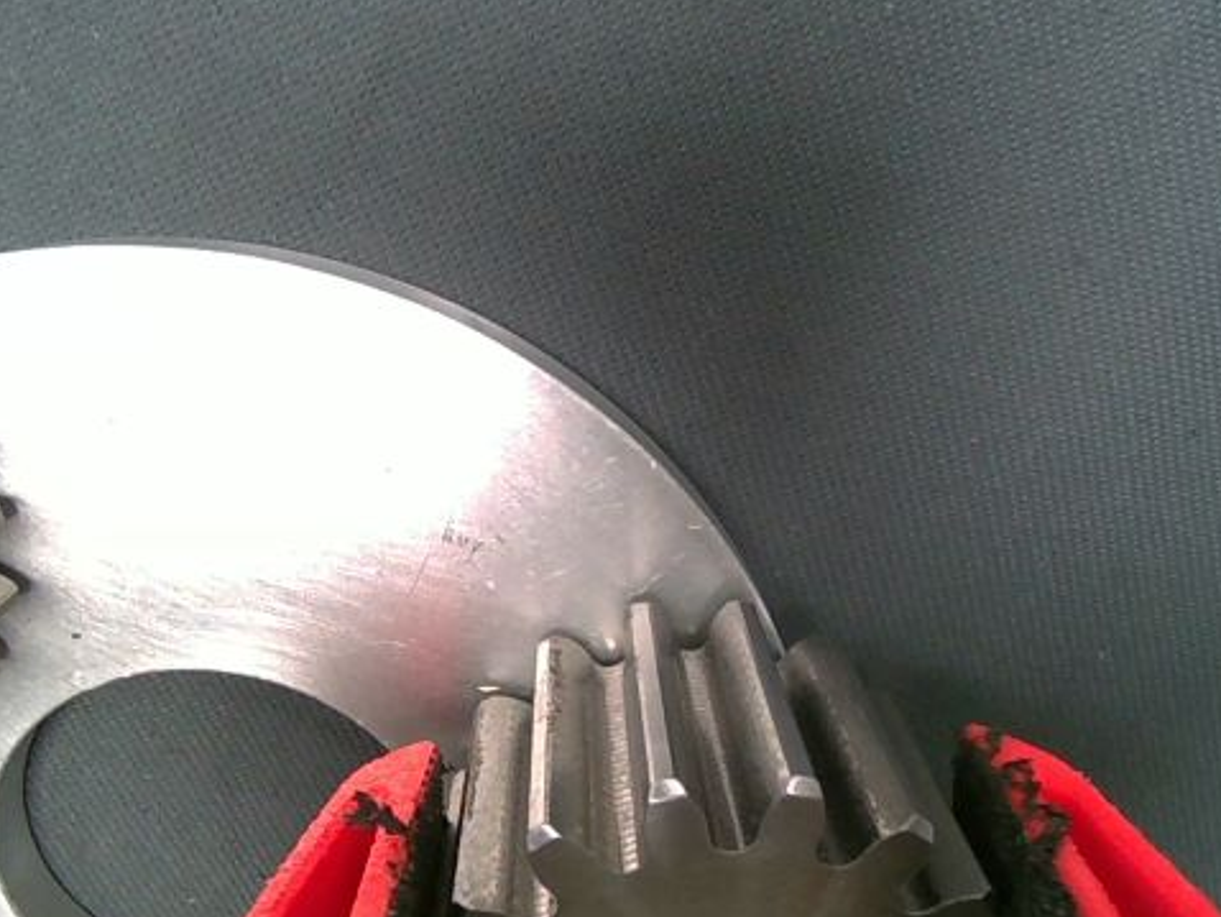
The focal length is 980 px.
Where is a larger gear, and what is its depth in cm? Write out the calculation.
Location: (685, 862)
Endpoints: (455, 862), (974, 862)
Size in pixels = 974 - 455 = 519 px
Actual size: about 4.2 cm
Depth = focal length * actual size / size in pixels = 980 * 4.2 / 519 = 7.9 cm
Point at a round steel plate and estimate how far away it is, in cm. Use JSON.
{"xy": [297, 517], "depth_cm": 9.8}
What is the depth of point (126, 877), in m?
0.119
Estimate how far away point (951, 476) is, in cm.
10.8
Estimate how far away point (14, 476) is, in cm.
9.5
